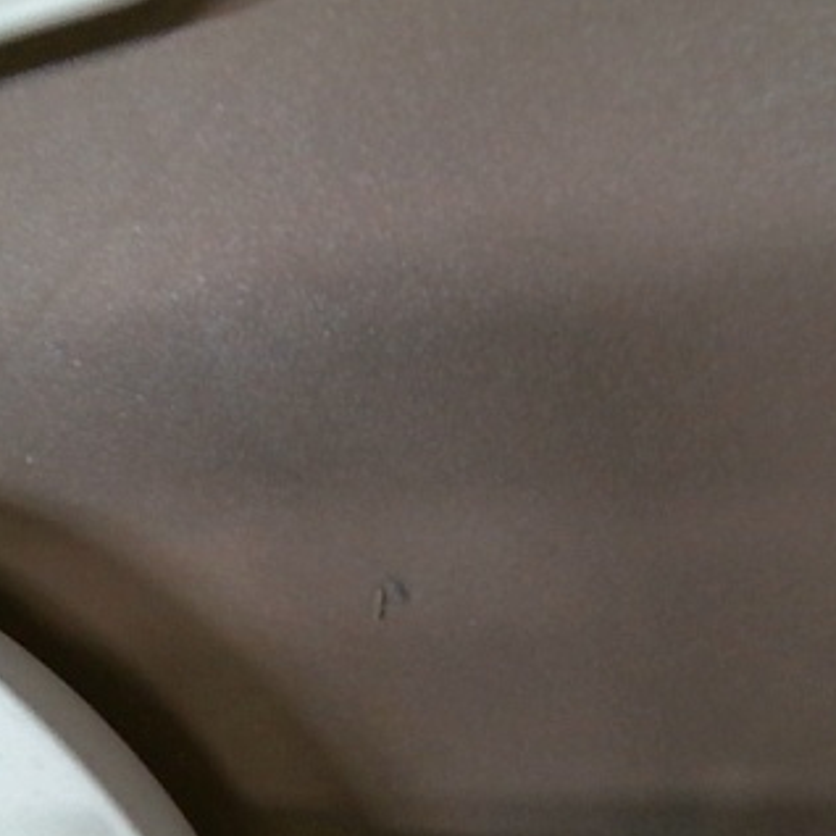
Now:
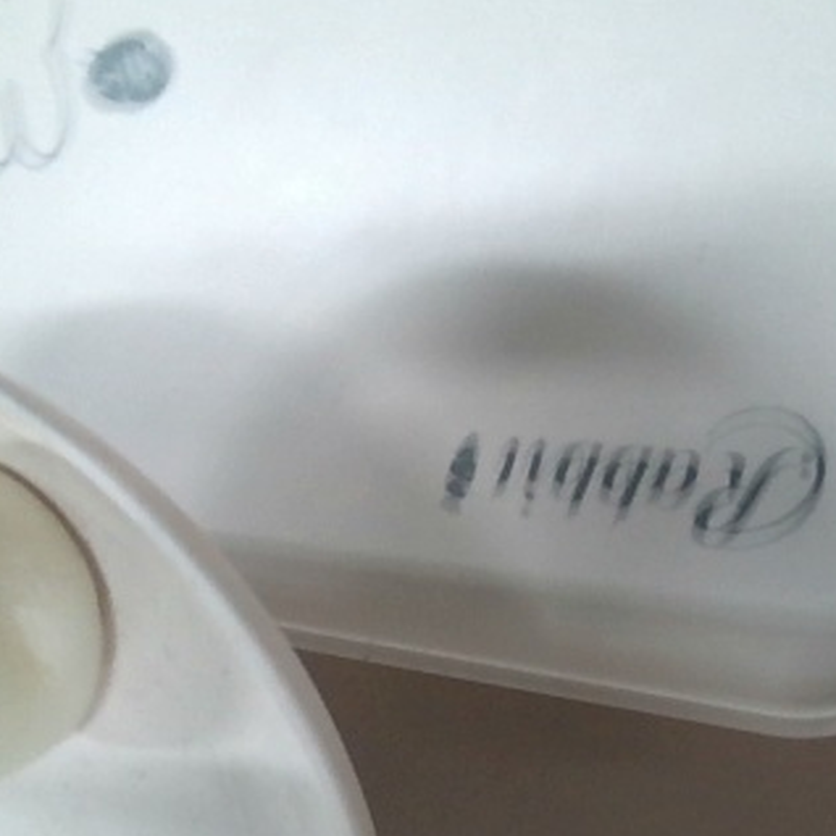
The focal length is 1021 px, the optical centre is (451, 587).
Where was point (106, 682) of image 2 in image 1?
out of view
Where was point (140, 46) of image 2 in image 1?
out of view
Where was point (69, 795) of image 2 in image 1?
out of view
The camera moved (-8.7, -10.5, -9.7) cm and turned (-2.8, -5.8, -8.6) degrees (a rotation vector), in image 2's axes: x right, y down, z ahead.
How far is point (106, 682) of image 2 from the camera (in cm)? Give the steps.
In image 1: out of view, so can't triangulate
Estimated depth ≈ 18.9 cm
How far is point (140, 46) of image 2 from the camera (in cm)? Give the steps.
In image 1: out of view, so can't triangulate
Estimated depth ≈ 24.9 cm
